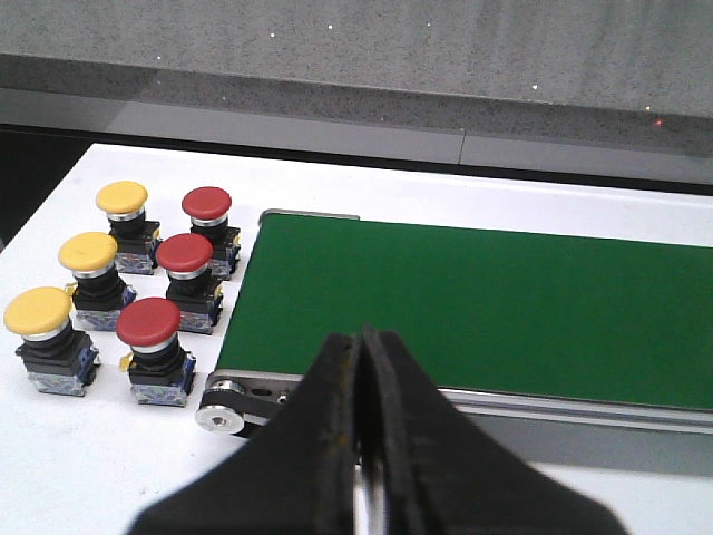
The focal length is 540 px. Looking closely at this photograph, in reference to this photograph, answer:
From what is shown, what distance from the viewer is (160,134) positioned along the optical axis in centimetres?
61.5

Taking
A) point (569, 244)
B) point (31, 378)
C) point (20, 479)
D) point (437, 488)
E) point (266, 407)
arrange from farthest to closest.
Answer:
point (569, 244)
point (31, 378)
point (20, 479)
point (266, 407)
point (437, 488)

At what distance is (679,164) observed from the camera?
58.5cm

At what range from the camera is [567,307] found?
372 millimetres

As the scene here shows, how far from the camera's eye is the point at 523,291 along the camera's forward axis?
0.38m

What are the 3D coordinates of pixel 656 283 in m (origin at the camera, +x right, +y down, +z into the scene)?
(0.213, 0.029, 0.393)

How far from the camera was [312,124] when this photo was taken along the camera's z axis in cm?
58.5

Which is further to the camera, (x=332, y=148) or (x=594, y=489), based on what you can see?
(x=332, y=148)

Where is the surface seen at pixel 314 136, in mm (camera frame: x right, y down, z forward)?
(-47, -116, 596)

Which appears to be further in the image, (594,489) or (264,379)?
(594,489)

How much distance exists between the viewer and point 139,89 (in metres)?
0.57

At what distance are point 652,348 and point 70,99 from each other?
59.5cm

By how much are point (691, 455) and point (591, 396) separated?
0.09 metres

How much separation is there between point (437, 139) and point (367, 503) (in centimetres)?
51.0

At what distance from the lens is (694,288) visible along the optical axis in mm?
391

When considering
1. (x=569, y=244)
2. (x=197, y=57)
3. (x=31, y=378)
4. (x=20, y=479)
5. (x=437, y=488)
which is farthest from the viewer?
(x=197, y=57)

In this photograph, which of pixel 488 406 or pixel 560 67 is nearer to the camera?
pixel 488 406

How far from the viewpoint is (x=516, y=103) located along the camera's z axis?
540 mm

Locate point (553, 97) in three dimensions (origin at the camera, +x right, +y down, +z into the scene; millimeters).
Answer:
(194, -144, 546)

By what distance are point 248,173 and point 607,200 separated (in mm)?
383

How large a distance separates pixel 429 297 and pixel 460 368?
0.06 m

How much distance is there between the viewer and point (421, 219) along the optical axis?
1.790 feet

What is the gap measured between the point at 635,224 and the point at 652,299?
0.646 feet
